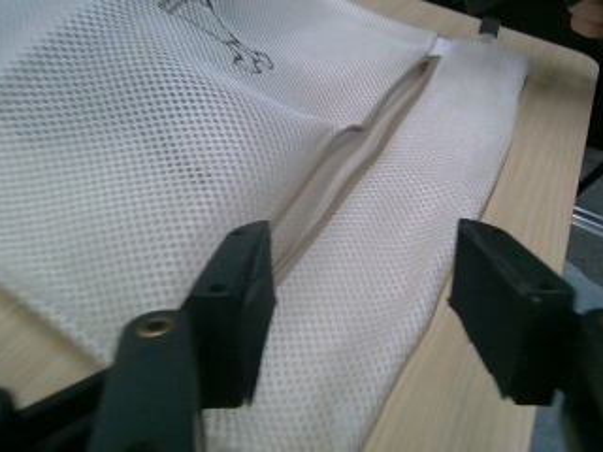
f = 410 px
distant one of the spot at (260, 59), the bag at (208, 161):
spot at (260, 59)
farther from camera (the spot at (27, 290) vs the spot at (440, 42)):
spot at (440, 42)
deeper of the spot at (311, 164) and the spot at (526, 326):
spot at (311, 164)
